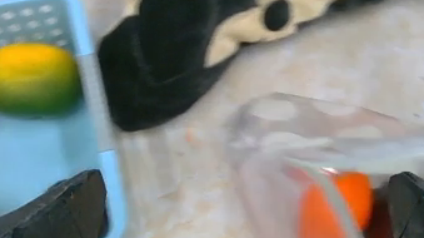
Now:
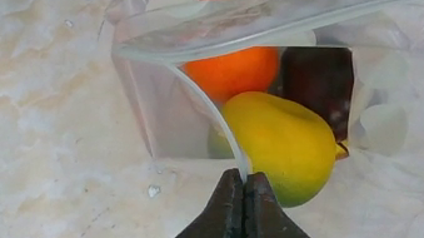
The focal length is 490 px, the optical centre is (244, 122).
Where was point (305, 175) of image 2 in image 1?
out of view
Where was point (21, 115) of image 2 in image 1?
out of view
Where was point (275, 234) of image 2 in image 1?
on the gripper
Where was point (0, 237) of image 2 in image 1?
out of view
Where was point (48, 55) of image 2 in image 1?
[192, 226]
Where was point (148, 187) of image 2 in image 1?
out of view
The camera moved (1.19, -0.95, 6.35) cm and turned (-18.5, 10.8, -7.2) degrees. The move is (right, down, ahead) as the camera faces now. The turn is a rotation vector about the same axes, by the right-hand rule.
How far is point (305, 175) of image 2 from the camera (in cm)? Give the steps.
Match in image 1: out of view, so can't triangulate
Estimated depth ≈ 26.3 cm
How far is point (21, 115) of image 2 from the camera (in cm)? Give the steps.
Match in image 1: out of view, so can't triangulate
Estimated depth ≈ 32.2 cm
